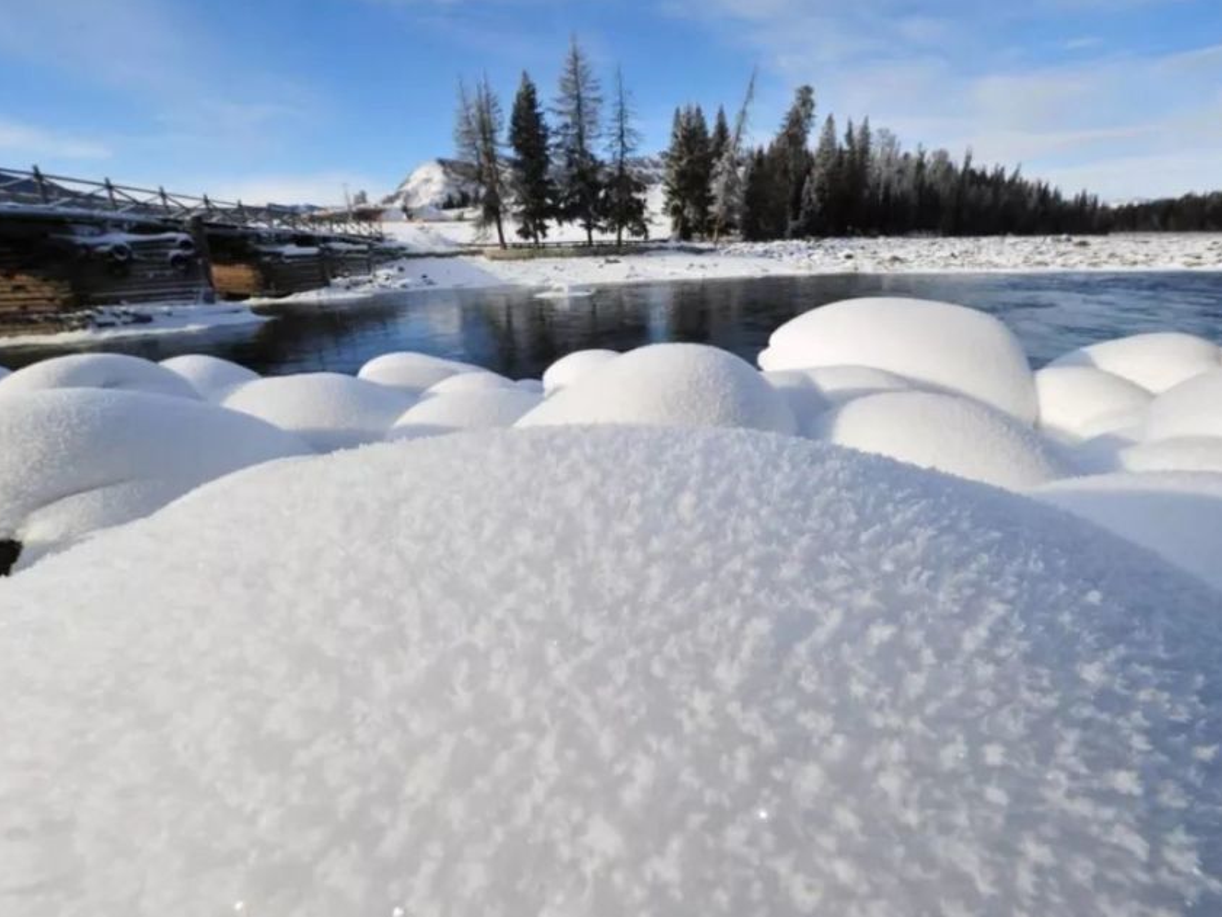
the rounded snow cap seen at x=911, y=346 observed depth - 3.51 m
